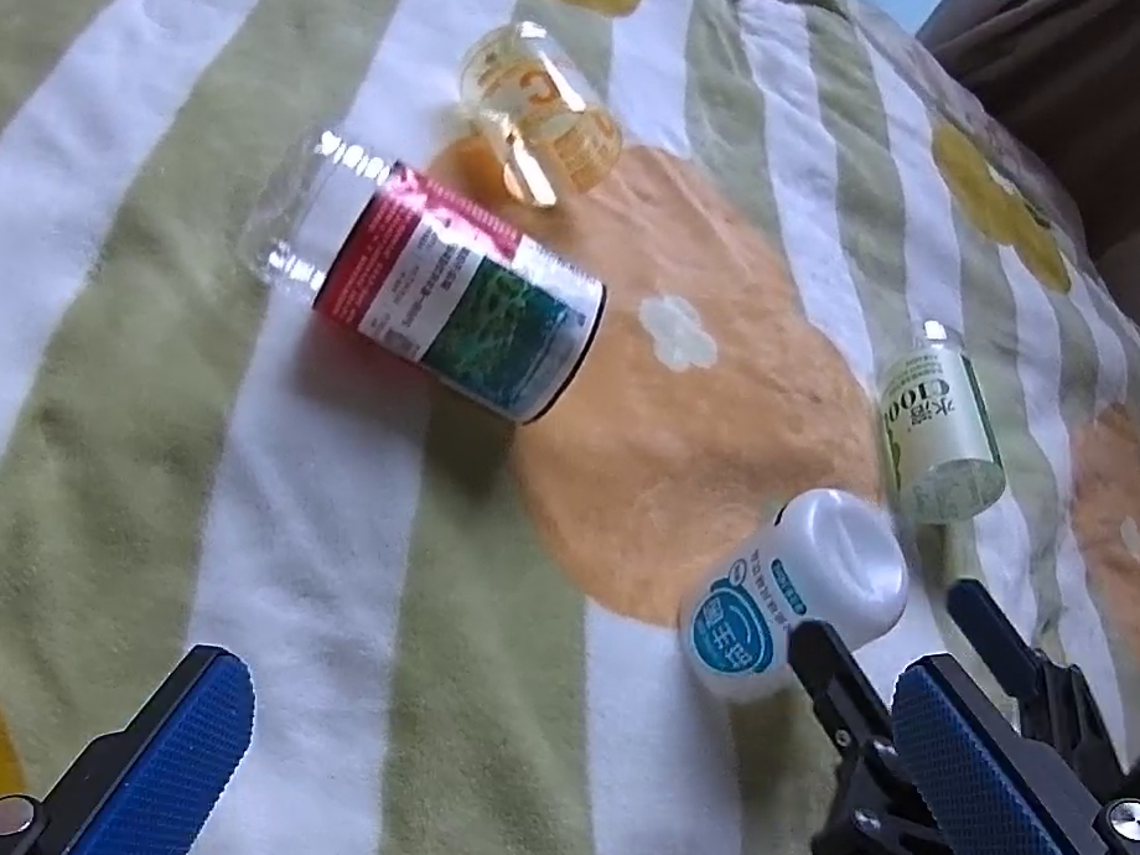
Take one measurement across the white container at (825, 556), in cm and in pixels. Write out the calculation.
True size ≈ 9.0 cm
Edge pixels: (683, 647), (895, 537)
Size in the image = √((895 - 683)² + (647 - 537)²) = 239 px
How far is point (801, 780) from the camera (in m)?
0.28
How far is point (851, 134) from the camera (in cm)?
62.5
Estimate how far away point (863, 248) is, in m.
0.55
